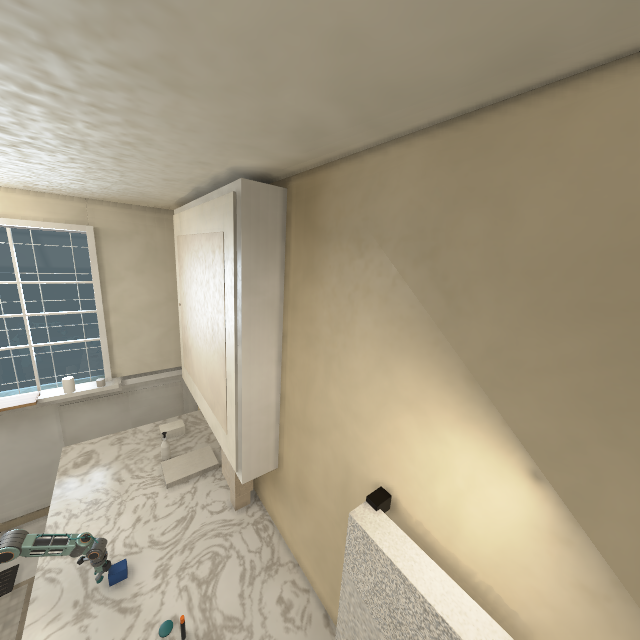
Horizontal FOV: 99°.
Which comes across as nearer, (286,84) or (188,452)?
(286,84)

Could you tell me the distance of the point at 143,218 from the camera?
261.4cm

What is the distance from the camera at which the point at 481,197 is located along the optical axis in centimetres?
64.3

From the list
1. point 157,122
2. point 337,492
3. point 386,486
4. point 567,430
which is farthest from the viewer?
point 337,492

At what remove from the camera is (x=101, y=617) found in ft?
4.246

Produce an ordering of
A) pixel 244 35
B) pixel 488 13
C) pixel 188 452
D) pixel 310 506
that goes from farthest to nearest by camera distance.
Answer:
pixel 188 452, pixel 310 506, pixel 244 35, pixel 488 13

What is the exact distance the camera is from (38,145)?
1.083m

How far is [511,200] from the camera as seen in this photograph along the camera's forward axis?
59.7 centimetres

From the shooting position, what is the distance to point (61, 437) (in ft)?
8.545

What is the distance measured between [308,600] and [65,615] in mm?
1164

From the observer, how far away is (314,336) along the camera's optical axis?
4.068ft

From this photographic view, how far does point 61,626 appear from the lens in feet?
4.119

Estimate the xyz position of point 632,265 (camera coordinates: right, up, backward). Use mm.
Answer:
(540, 94, -467)

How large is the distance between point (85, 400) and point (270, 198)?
2838 mm

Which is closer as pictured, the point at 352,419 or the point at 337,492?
the point at 352,419

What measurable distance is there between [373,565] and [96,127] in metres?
1.635

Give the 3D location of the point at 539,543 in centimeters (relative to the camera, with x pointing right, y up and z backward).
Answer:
(49.8, -50.7, -61.3)

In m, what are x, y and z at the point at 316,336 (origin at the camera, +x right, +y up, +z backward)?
(-0.016, -0.075, -1.227)

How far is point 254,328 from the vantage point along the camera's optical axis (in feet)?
4.490

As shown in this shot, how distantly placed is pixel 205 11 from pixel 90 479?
2804 mm

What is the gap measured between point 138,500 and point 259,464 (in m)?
1.059

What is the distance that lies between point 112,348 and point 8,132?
2.191m
